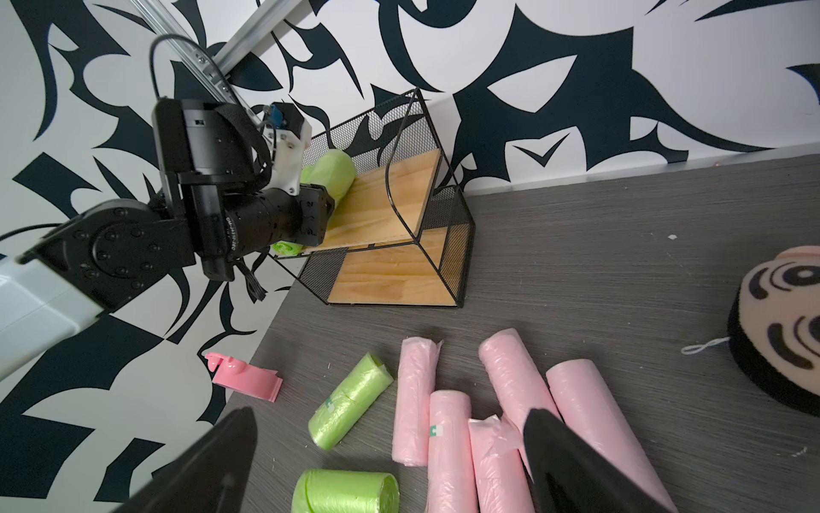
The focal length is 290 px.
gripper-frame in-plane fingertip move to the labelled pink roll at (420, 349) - 3.2 cm right and 19.0 cm down.
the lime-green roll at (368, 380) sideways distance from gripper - 4.0 cm left.
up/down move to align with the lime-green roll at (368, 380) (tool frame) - 24.1 cm down.
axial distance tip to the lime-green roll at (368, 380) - 23.3 cm.
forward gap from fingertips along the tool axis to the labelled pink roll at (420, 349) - 23.6 cm.
